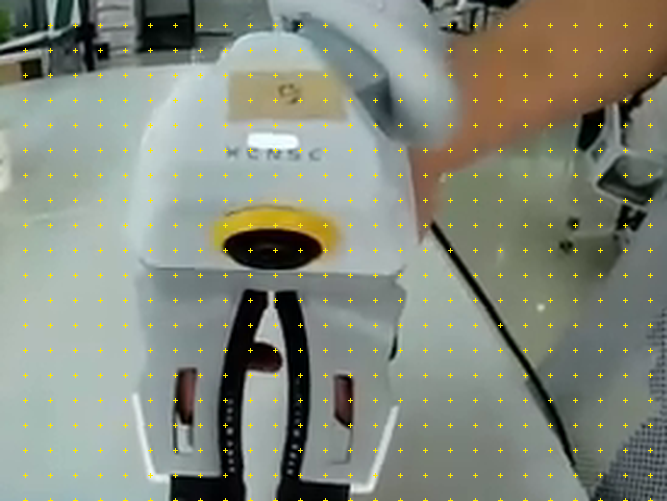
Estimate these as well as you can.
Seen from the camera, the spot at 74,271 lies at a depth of 40.5 centimeters.
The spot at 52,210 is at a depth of 51.3 centimeters.
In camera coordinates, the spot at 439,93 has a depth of 11.9 centimeters.
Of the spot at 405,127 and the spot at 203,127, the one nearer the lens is the spot at 203,127.
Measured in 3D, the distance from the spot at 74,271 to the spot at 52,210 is 15.4 centimeters.
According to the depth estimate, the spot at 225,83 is 10.8 centimeters from the camera.
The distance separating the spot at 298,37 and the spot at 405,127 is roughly 3.5 centimeters.
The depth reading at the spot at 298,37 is 11.8 centimeters.
